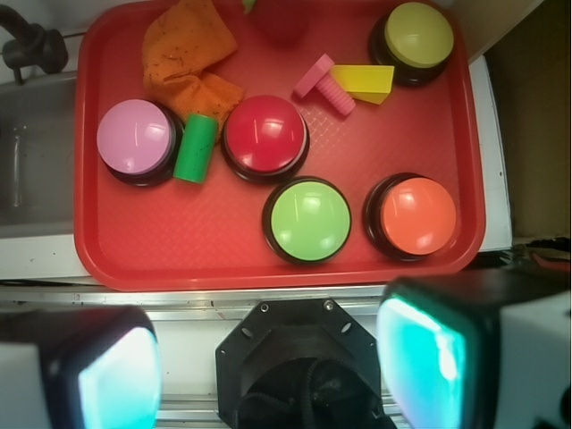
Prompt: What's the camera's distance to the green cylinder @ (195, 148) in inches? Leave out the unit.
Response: 10.3

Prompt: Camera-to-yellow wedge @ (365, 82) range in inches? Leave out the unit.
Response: 11.2

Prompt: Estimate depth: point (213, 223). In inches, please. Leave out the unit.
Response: 11.4

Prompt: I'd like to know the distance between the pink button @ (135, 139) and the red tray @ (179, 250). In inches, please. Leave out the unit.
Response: 4.3

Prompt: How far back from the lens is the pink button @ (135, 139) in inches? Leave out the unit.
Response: 10.3

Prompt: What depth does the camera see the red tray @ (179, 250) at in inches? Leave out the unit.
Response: 11.3

